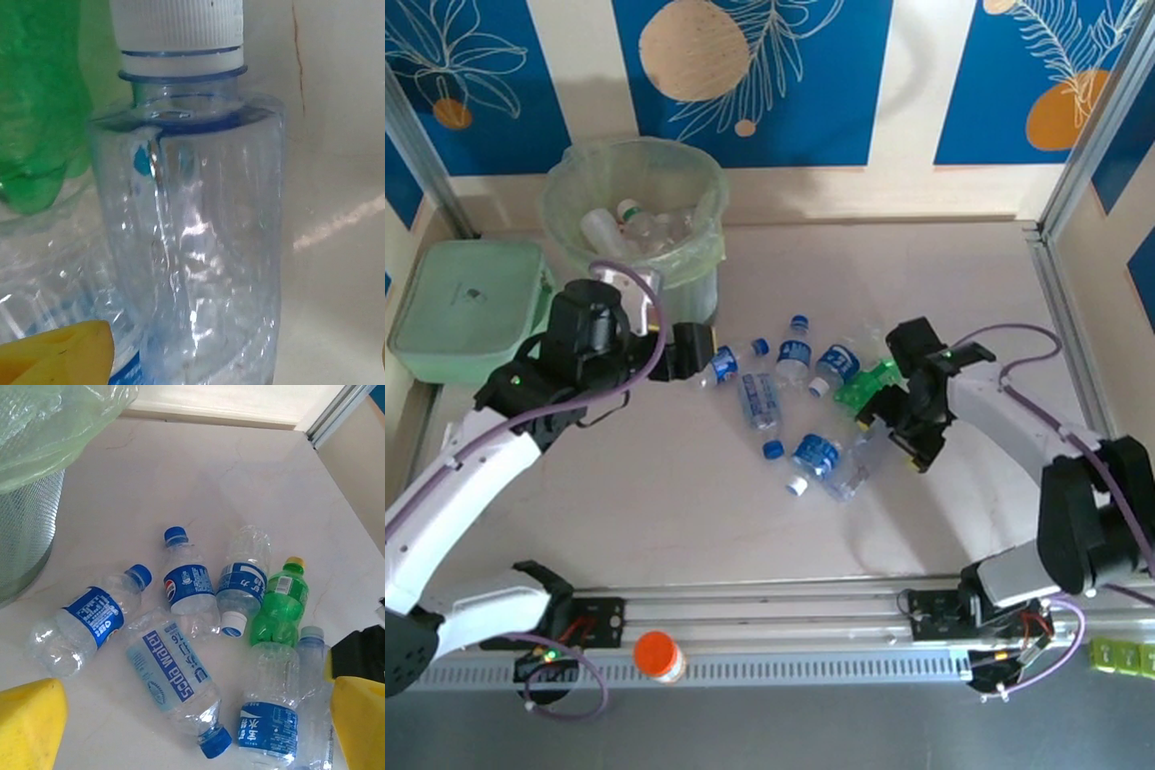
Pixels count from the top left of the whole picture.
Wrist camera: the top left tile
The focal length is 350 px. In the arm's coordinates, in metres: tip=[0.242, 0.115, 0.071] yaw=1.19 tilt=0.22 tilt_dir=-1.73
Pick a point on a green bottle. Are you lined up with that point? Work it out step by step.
Green bottle: pixel (23, 99)
Spot straight below the gripper: (277, 234)
Offset right in the image ≈ -0.064 m
Offset up in the image ≈ 0.057 m
Image right, in the arm's axes = (cos(yaw), sin(yaw)) = (cos(1.19), sin(1.19)) = (0.372, 0.928)
Image up, in the arm's axes = (-sin(yaw), cos(yaw)) = (-0.928, 0.372)
Move = offset right × image right + offset up × image up = -0.064 × (0.372, 0.928) + 0.057 × (-0.928, 0.372) = (-0.077, -0.038) m
Target = tip + move = (0.242, 0.115) + (-0.077, -0.038) = (0.165, 0.077) m
Length of the move = √((-0.077)² + (-0.038)²) = 0.086 m
Lined up (within 0.02 m)? 0.086 ≥ 0.02, so no
